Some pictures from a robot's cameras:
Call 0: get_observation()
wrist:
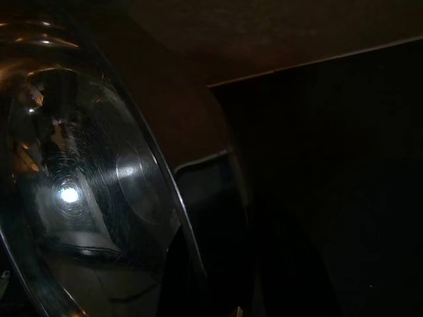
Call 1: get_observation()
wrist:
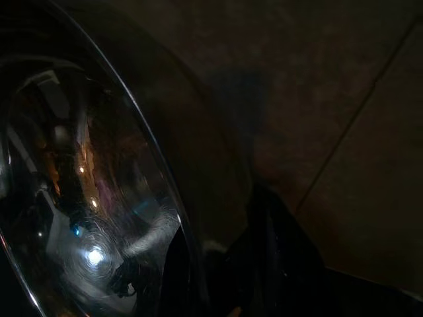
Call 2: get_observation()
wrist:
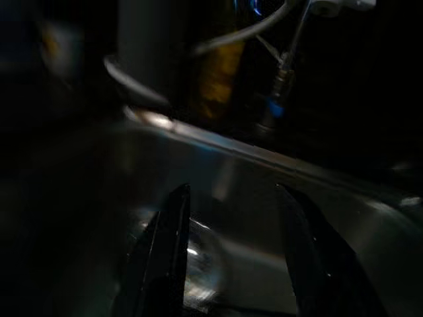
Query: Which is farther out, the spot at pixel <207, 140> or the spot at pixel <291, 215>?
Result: the spot at pixel <207, 140>
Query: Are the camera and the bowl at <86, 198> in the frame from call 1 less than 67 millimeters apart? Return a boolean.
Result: false
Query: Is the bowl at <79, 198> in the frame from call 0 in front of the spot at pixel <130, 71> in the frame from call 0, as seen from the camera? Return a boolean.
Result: false
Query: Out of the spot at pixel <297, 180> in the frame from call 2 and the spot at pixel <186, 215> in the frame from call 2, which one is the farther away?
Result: the spot at pixel <297, 180> in the frame from call 2
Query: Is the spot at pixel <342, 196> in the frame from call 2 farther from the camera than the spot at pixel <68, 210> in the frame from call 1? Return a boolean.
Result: true
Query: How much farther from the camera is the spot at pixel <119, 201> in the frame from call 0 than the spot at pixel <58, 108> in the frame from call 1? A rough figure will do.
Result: 23 millimeters
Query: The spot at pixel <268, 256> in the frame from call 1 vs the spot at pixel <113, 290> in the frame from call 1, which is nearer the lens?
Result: the spot at pixel <268, 256> in the frame from call 1
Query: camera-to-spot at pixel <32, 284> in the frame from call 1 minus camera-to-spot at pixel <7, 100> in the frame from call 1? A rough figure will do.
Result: 33 millimeters
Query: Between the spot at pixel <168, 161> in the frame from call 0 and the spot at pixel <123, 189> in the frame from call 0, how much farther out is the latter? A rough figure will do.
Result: 91 millimeters
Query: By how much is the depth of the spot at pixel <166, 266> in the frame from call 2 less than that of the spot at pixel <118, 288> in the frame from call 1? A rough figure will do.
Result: 95 millimeters
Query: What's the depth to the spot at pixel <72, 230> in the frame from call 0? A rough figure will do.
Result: 180 millimeters
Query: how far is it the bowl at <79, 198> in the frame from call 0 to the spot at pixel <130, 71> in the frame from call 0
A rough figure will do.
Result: 132 millimeters
